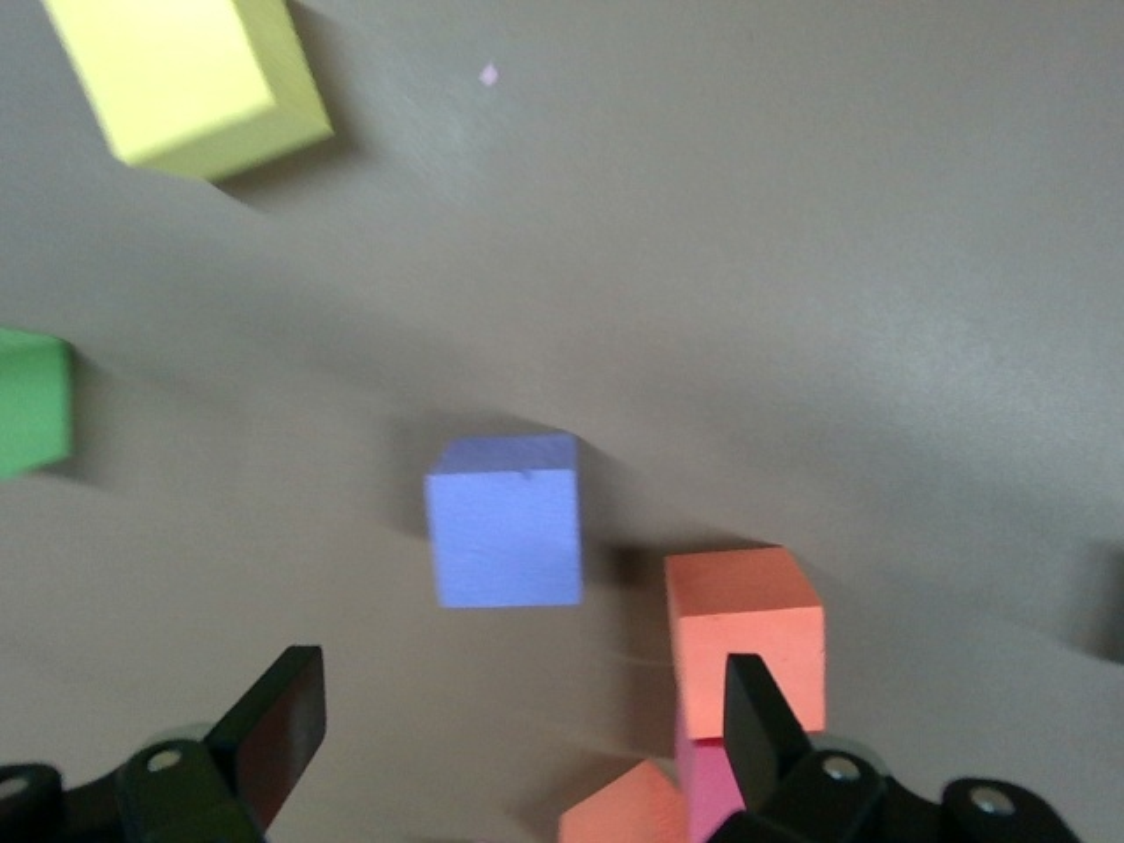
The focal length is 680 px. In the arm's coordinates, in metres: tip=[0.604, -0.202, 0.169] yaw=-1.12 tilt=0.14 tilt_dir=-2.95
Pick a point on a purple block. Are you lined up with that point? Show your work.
Purple block: pixel (506, 520)
Going straight down, the gripper lands at: (551, 519)
Gap right in the picture ~ -0.018 m
Gap up in the picture ~ 0.000 m
Picture right, in the arm's axes = (cos(yaw), sin(yaw)) = (cos(-1.12), sin(-1.12)) = (0.436, -0.900)
Picture up, in the arm's axes = (-sin(yaw), cos(yaw)) = (0.900, 0.436)
Move = gap right * picture right + gap up * picture up = -0.018 * (0.436, -0.900) + 0.000 * (0.900, 0.436) = (-0.008, 0.016) m
New position = tip + move = (0.604, -0.202) + (-0.008, 0.016) = (0.596, -0.186) m
Distance to move = sqrt((-0.008)**2 + 0.016**2) = 0.018 m
Lined up (within 0.02 m)? 0.018 < 0.02, so yes
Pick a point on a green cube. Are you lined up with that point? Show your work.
Green cube: pixel (27, 404)
Going straight down, the gripper lands at: (551, 519)
Gap right in the picture ~ -0.243 m
Gap up in the picture ~ 0.045 m
Picture right, in the arm's axes = (cos(yaw), sin(yaw)) = (cos(-1.12), sin(-1.12)) = (0.436, -0.900)
Picture up, in the arm's axes = (-sin(yaw), cos(yaw)) = (0.900, 0.436)
Move = gap right * picture right + gap up * picture up = -0.243 * (0.436, -0.900) + 0.045 * (0.900, 0.436) = (-0.065, 0.238) m
New position = tip + move = (0.604, -0.202) + (-0.065, 0.238) = (0.539, 0.036) m
Distance to move = sqrt((-0.065)**2 + 0.238**2) = 0.247 m
Lined up (within 0.02 m)? 0.247 >= 0.02, so no
